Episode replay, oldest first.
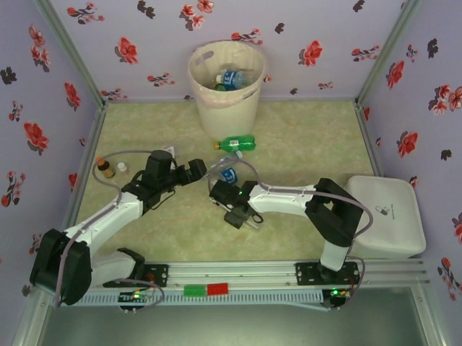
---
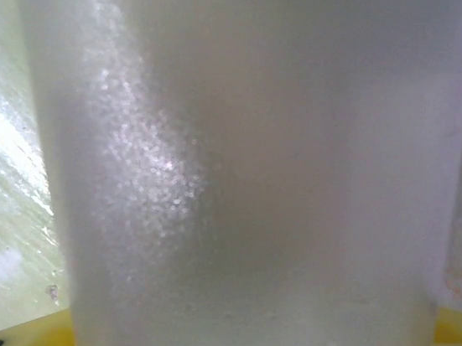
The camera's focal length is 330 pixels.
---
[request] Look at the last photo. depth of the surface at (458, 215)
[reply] 11.2 cm
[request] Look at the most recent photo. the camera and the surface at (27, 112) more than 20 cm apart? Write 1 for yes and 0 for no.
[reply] 0
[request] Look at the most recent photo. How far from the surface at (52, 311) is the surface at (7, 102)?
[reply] 5.9 cm
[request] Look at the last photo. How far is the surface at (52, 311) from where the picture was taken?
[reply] 9.5 cm
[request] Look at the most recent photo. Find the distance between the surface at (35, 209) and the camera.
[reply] 8.7 cm
